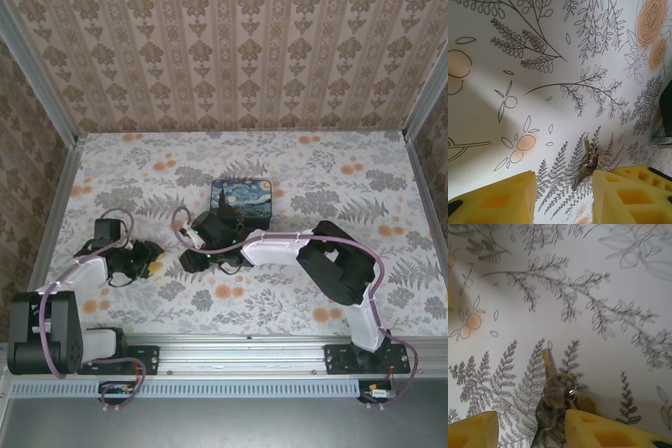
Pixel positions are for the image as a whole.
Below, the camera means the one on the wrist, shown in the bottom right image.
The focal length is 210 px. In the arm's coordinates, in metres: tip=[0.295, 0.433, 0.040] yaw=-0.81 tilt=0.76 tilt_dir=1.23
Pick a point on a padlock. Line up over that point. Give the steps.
Padlock: pixel (586, 401)
Spot straight below the gripper: (547, 414)
Gap right in the picture ≈ 0.021 m
Gap up in the picture ≈ 0.008 m
Picture right, in the arm's axes = (cos(yaw), sin(yaw)) = (cos(-0.81), sin(-0.81)) = (0.689, -0.724)
Picture up, in the arm's axes = (-sin(yaw), cos(yaw)) = (0.724, 0.689)
Move = gap right * picture right + gap up * picture up = 0.021 * (0.689, -0.724) + 0.008 * (0.724, 0.689) = (0.020, -0.010) m
Goal = tip + move = (0.295, 0.433) + (0.020, -0.010) = (0.315, 0.423) m
Distance to move = sqrt(0.020^2 + (-0.010)^2) = 0.022 m
Already lined up (within 0.02 m)? 0.022 >= 0.02, so no
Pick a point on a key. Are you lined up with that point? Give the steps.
Key: pixel (546, 367)
Spot straight below the gripper: (547, 414)
Gap right in the picture ≈ 0.000 m
Gap up in the picture ≈ 0.026 m
Picture right, in the arm's axes = (cos(yaw), sin(yaw)) = (cos(-0.81), sin(-0.81)) = (0.689, -0.724)
Picture up, in the arm's axes = (-sin(yaw), cos(yaw)) = (0.724, 0.689)
Move = gap right * picture right + gap up * picture up = 0.000 * (0.689, -0.724) + 0.026 * (0.724, 0.689) = (0.019, 0.018) m
Goal = tip + move = (0.295, 0.433) + (0.019, 0.018) = (0.314, 0.451) m
Distance to move = sqrt(0.019^2 + 0.018^2) = 0.026 m
Lined up (within 0.02 m)? 0.026 >= 0.02, so no
